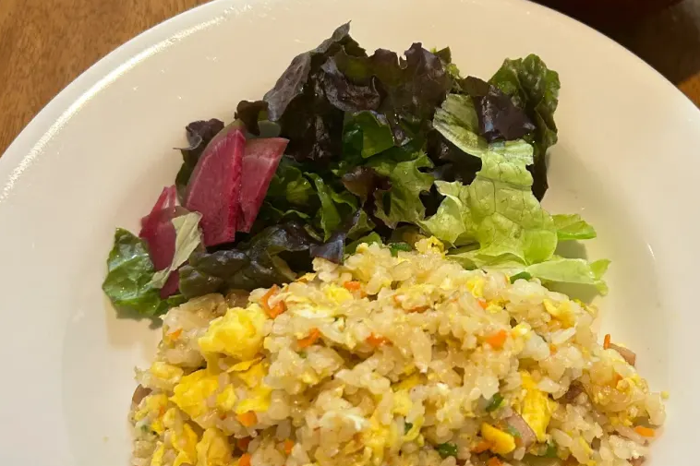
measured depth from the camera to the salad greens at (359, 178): 350 millimetres.
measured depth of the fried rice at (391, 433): 291 millimetres.
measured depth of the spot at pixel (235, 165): 344 millimetres.
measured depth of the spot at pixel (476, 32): 374 millimetres.
